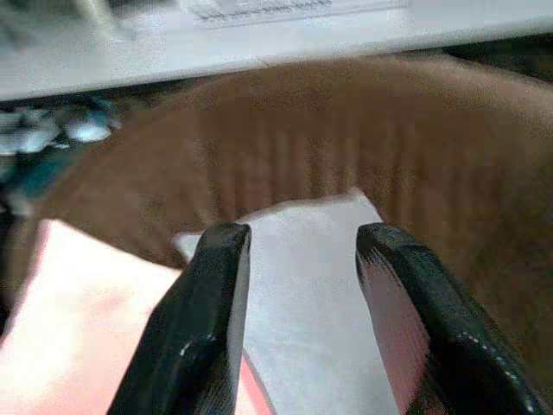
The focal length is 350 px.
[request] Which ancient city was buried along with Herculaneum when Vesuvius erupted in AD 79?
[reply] Pompeii
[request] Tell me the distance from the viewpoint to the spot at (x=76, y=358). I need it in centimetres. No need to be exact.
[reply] 37
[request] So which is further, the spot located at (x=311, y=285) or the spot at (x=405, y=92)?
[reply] spot at (x=405, y=92)
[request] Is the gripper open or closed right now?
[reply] Open
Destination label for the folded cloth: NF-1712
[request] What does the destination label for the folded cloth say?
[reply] NF-1712
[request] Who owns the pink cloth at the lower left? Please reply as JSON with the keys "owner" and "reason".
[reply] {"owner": null, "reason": "A photo can't show who owns the cloth."}
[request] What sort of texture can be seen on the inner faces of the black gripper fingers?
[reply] Fine ridges
